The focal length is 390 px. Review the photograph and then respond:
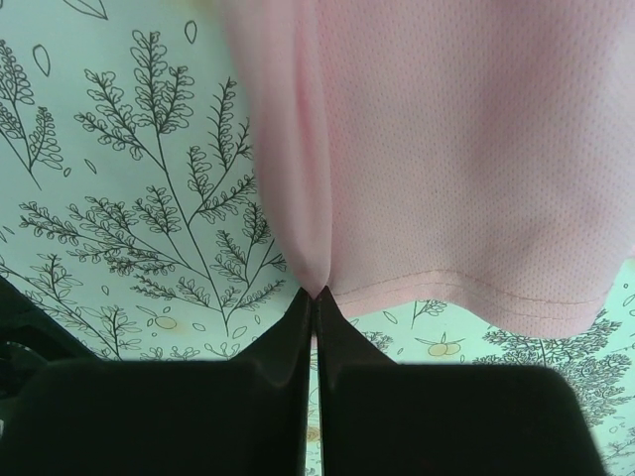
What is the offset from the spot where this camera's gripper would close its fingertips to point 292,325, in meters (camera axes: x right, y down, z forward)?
(-0.005, 0.003, -0.048)

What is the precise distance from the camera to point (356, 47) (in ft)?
0.297

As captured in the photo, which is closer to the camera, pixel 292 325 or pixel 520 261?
pixel 292 325

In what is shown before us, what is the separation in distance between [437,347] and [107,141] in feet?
0.509

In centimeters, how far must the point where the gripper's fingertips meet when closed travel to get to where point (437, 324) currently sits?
5.8

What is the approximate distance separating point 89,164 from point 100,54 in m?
0.033

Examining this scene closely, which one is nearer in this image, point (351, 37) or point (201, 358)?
point (351, 37)

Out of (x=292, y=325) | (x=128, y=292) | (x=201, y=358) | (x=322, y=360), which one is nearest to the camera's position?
(x=322, y=360)

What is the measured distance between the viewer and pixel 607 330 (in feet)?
0.565

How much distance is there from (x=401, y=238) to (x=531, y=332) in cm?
6.1

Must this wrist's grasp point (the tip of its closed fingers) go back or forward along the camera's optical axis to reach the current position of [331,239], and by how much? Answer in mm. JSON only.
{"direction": "back", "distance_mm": 19}

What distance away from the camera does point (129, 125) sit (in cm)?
10.3

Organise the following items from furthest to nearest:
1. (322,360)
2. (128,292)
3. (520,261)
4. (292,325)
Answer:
(128,292)
(520,261)
(292,325)
(322,360)

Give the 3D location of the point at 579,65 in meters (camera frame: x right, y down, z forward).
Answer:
(0.059, -0.040, 0.087)

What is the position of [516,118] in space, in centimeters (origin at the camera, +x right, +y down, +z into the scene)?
(5.1, -3.2, 9.9)

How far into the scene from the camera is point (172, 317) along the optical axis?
0.162 m

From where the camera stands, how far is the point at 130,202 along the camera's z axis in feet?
0.396

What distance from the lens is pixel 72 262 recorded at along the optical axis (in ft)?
0.456

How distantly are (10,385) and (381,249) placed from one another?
20.1 centimetres

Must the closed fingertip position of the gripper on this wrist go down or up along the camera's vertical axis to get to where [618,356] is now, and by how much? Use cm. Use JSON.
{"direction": "down", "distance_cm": 3.7}

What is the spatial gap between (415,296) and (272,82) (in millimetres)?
95

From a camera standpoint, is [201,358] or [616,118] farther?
[201,358]

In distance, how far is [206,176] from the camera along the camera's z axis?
11.4 centimetres

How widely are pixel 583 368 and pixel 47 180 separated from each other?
245 millimetres

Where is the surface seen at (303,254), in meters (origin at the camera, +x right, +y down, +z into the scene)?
(-0.005, 0.004, 0.131)

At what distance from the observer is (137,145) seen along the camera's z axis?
10.7cm

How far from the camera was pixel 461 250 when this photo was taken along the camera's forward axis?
13.3cm
